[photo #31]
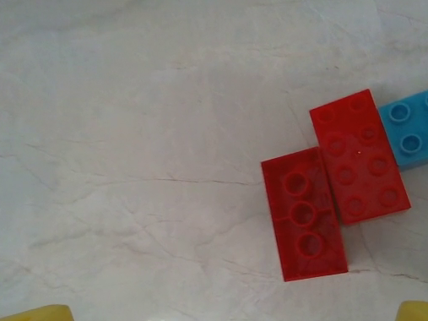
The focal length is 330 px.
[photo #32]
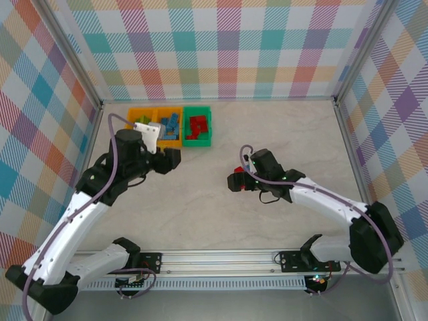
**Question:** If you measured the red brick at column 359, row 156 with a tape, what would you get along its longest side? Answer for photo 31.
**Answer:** It's about 2.5 in long.

